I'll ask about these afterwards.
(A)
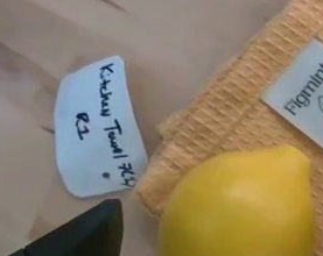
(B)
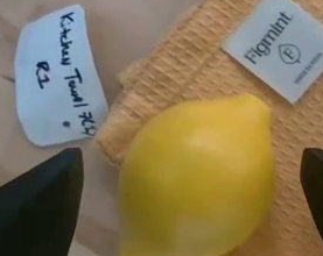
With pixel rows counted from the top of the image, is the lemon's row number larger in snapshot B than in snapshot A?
No.
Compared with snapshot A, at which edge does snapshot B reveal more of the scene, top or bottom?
Bottom.
